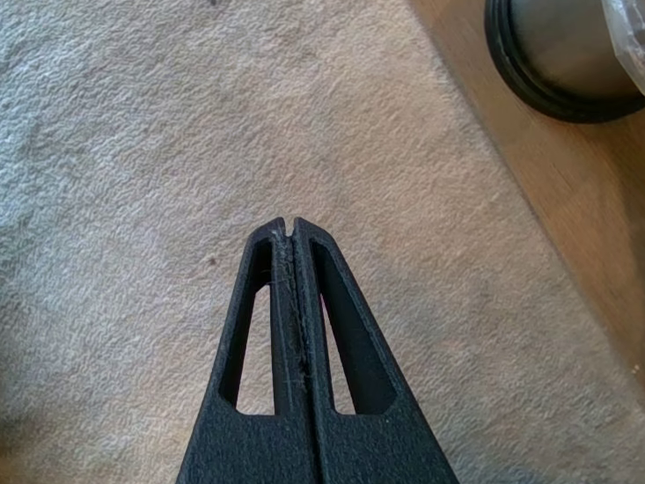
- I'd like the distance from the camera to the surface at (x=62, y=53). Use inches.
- Estimated at 24 in.
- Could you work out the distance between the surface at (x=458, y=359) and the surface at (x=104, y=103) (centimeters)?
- The distance is about 49 cm.
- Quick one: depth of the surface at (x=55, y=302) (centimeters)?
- Around 60 cm.
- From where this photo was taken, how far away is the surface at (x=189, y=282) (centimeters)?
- 62 cm.
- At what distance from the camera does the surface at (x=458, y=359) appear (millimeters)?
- Somewhere near 669 mm.
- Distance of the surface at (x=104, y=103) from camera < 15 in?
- no
